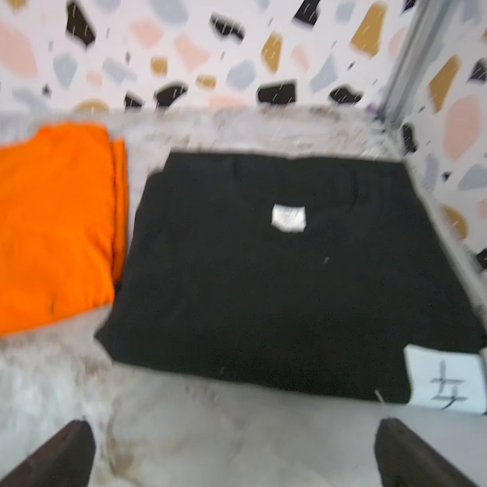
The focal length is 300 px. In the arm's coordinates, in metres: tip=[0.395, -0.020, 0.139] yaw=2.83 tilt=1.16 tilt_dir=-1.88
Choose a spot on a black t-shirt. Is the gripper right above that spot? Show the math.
Black t-shirt: at (288, 300)
Spot straight below the gripper: (238, 479)
Error right in the image ≈ 0.036 m
Error up in the image ≈ 0.102 m
Image right, in the arm's axes = (cos(yaw), sin(yaw)) = (cos(2.83), sin(2.83)) = (-0.952, 0.307)
Image up, in the arm's axes = (-sin(yaw), cos(yaw)) = (-0.307, -0.952)
Move = error right × image right + error up × image up = 0.036 × (-0.952, 0.307) + 0.102 × (-0.307, -0.952) = (-0.066, -0.086) m
New position = tip + move = (0.395, -0.020) + (-0.066, -0.086) = (0.329, -0.106) m
Length of the move = √((-0.066)² + (-0.086)²) = 0.108 m
Lined up (within 0.02 m)? 0.108 ≥ 0.02, so no
